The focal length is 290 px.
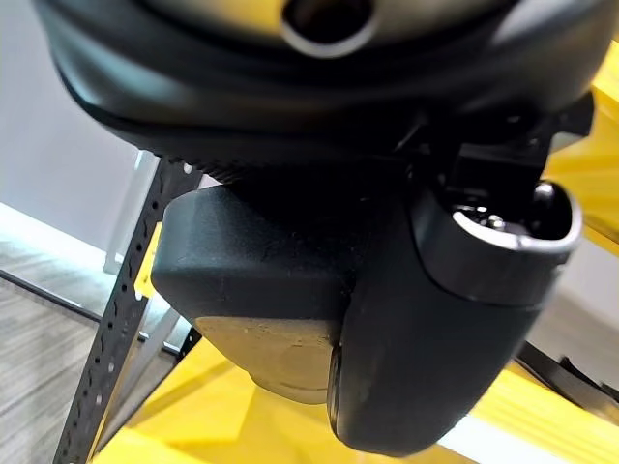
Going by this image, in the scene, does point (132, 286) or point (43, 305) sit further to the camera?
point (43, 305)

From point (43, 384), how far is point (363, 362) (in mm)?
974

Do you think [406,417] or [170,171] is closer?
[406,417]

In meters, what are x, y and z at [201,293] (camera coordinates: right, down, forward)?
(-0.032, 0.014, 0.079)

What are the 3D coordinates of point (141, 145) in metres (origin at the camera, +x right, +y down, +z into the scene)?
(-0.038, -0.021, 0.062)

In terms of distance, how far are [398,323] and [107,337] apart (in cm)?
50.9

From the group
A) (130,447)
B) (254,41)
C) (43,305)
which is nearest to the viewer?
(254,41)

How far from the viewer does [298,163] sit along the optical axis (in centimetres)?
6.3

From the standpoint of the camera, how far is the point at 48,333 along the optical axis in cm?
83.3

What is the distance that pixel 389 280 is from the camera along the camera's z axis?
0.066 metres

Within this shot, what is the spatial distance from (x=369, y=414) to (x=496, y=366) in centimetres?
3.7

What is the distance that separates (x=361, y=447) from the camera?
0.095m

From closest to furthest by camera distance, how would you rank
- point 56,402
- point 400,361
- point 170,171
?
point 400,361 < point 170,171 < point 56,402

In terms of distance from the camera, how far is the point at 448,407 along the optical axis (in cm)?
7.4

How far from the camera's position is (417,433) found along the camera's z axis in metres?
0.082

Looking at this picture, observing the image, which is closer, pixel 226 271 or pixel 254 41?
pixel 254 41

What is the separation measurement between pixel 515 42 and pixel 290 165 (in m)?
0.044

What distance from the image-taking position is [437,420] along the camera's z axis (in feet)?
0.253

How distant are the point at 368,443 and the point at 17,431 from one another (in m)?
0.878

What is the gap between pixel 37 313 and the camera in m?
0.875

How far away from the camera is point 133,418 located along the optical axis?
0.543m

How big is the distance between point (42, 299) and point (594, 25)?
1.315 m

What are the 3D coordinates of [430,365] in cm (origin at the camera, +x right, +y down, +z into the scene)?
(2.5, 2.9, 6.8)
